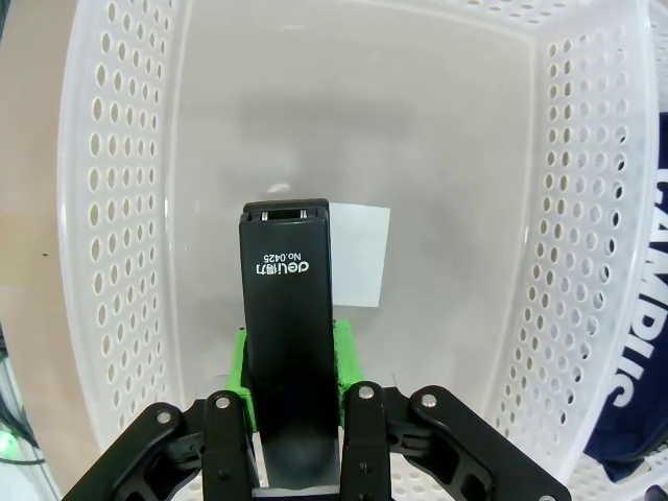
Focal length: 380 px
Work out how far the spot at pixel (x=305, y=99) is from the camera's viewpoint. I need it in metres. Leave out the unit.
0.161
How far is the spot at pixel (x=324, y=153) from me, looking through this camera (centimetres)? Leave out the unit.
16.8
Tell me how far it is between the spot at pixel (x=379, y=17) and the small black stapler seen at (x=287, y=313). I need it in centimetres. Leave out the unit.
14.3
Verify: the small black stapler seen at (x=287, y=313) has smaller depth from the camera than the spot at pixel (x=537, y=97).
Yes.
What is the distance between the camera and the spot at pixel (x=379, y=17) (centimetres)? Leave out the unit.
15.4
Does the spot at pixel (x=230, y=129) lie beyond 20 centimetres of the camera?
No.
